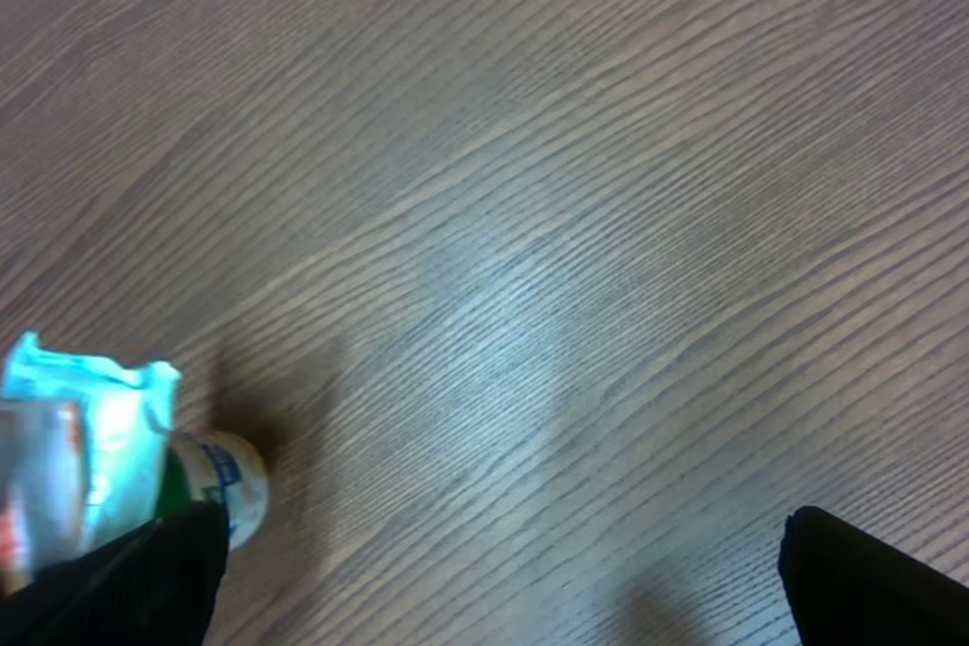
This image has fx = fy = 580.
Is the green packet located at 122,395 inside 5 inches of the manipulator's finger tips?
No.
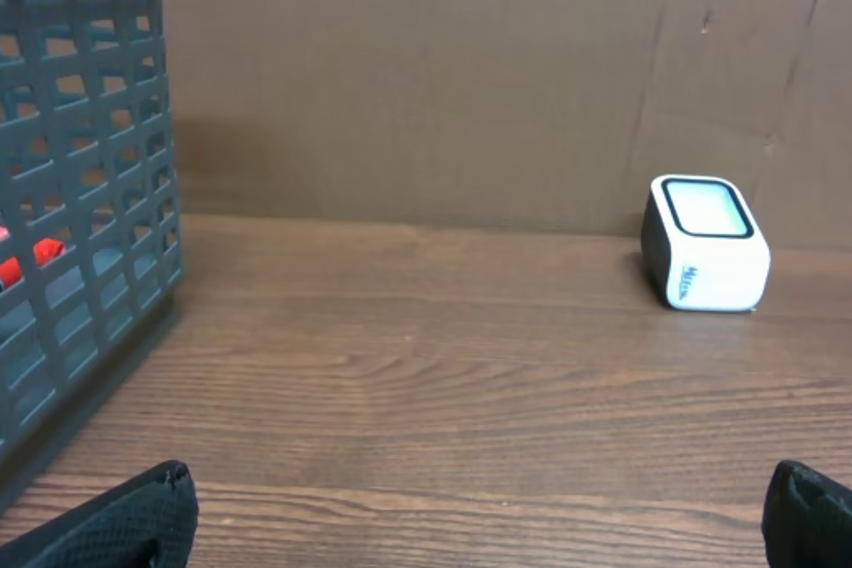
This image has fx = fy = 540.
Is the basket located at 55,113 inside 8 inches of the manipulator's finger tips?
No.
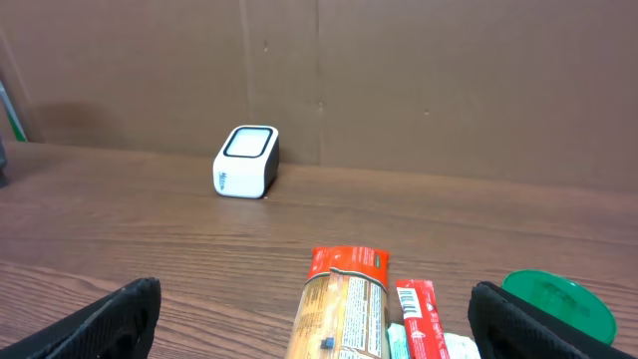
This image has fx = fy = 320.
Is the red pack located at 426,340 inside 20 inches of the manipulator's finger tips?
Yes.
